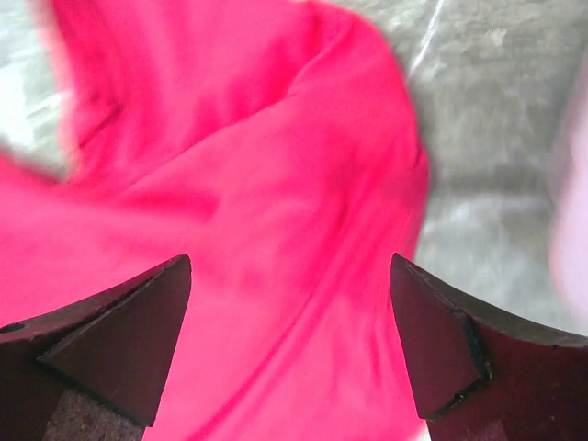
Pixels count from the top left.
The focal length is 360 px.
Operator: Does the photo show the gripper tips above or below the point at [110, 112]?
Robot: below
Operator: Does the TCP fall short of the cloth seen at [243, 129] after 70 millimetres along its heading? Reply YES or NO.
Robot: YES
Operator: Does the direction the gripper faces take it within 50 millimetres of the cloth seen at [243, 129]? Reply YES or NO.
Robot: YES
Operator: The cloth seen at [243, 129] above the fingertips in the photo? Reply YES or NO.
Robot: YES
